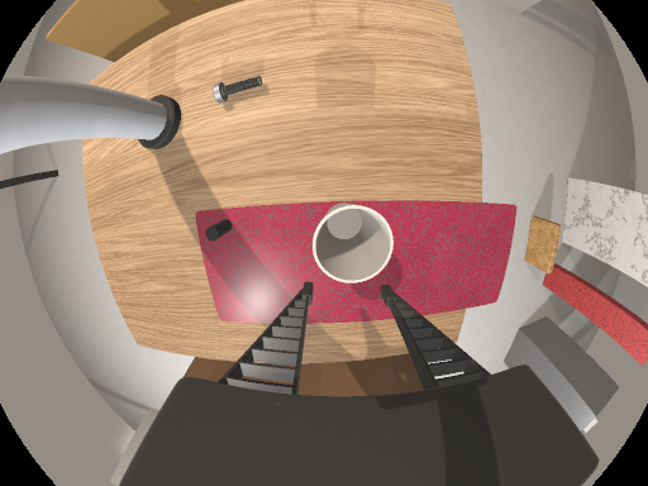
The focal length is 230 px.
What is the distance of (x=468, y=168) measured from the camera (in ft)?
0.94

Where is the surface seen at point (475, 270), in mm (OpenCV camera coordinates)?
(271, 49, 338)

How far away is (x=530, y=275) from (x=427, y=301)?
4.893ft

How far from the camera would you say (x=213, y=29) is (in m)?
0.21

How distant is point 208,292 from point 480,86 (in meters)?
1.43

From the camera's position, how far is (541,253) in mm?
906

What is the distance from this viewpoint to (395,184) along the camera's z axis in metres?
0.30

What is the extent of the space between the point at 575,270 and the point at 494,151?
1.59 metres

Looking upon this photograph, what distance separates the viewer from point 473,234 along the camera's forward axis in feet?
1.05

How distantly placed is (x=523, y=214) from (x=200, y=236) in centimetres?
155.8

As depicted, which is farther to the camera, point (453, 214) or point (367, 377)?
point (367, 377)

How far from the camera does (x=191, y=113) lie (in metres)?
0.26

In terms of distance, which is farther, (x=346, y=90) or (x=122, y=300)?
(x=122, y=300)

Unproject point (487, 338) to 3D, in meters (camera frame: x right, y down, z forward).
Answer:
(1.220, 0.711, 1.258)

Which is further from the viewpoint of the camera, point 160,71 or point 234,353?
point 234,353

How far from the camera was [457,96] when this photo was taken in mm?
252

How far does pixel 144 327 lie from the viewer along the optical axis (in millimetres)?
390
